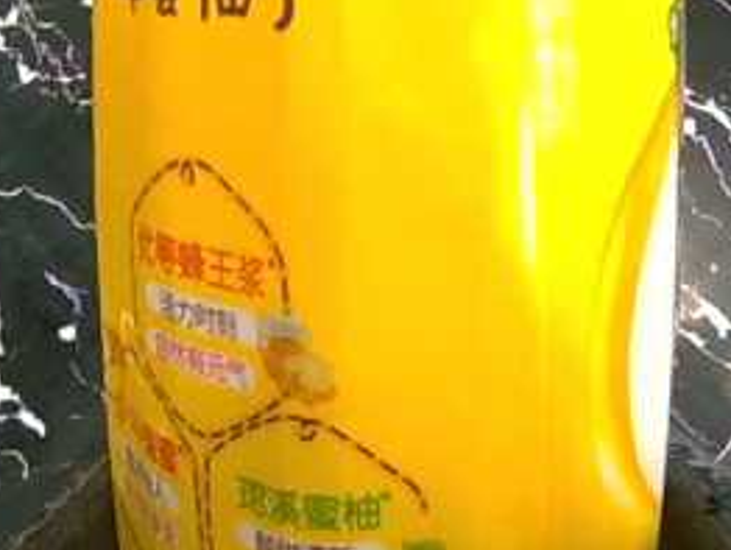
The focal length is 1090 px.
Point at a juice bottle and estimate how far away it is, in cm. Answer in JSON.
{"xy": [375, 118], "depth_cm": 8.2}
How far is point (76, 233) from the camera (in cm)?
38.9
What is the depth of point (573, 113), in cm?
8.6
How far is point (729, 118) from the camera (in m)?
0.453
